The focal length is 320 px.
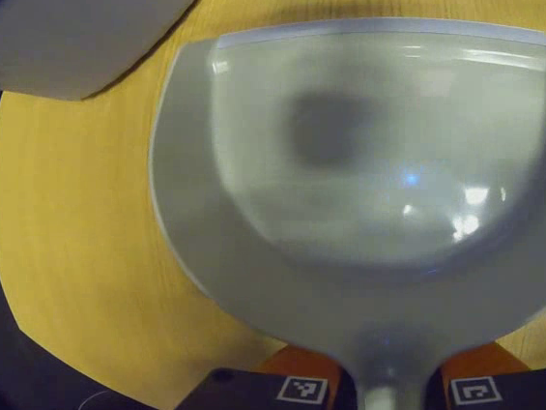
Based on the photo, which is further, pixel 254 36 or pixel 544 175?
pixel 254 36

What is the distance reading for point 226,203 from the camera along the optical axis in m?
0.162

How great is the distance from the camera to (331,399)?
0.071m

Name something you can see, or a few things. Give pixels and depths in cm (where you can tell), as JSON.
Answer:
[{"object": "dustpan", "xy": [389, 167], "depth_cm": 13.9}, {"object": "counter", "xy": [79, 236]}]

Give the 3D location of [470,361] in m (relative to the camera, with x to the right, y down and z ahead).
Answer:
(0.061, 0.062, 0.076)

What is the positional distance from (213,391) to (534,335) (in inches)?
7.19

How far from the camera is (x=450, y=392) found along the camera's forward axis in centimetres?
6.0

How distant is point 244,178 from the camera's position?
163 mm

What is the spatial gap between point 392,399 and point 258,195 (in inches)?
4.85

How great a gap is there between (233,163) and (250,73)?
2.17 inches

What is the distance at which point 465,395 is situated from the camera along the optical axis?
2.22 inches

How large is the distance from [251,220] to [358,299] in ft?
0.228

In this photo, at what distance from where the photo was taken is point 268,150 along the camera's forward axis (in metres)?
0.158

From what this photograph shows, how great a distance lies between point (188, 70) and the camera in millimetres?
152

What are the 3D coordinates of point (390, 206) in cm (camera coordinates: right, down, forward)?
(5.6, 0.1, 13.9)

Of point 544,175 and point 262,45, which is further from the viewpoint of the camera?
point 262,45

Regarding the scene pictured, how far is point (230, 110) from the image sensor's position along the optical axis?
162 mm
